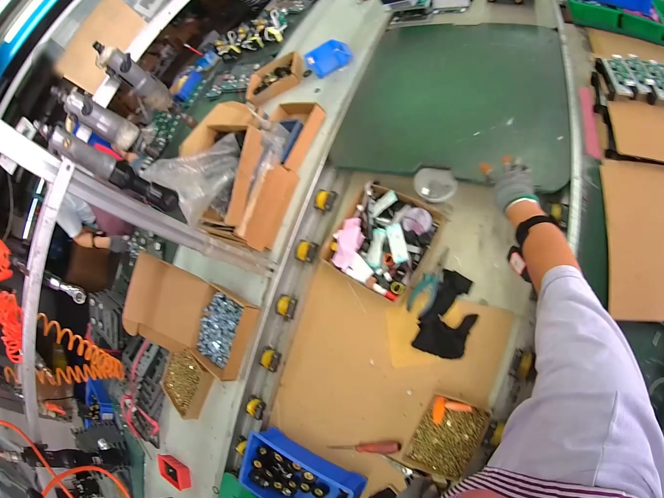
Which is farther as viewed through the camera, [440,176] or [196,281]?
[196,281]

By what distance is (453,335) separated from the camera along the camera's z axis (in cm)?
55.6

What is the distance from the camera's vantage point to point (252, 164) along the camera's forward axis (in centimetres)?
60.4

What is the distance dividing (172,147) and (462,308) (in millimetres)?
1562

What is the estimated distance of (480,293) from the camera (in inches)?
22.16

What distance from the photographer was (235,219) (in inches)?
23.84

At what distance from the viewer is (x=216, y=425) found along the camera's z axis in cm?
71.0

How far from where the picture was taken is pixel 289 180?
2.496 feet

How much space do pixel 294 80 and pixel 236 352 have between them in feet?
2.95

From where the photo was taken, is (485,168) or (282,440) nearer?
(485,168)

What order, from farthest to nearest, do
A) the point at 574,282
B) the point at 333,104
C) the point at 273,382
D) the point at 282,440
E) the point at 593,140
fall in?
the point at 333,104 > the point at 273,382 > the point at 282,440 > the point at 593,140 > the point at 574,282

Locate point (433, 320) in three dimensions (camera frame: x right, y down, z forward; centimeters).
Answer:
(20.6, 15.0, 58.5)

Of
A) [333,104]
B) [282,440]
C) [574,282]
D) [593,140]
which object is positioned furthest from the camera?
[333,104]

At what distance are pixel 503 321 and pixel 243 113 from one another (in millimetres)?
944

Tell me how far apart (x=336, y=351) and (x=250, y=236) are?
12.78 inches

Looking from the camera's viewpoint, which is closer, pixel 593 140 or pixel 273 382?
pixel 593 140

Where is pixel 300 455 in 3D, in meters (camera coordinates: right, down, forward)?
(-0.087, 0.491, 0.594)

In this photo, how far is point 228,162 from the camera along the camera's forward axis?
0.58 m

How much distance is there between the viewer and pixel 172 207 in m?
0.45

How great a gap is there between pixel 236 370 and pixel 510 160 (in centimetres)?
79.3

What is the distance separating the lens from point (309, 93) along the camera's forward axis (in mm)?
910

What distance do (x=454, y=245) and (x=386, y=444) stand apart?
18.24 inches

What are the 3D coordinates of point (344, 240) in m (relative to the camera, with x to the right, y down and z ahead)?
(0.029, -0.020, 0.716)
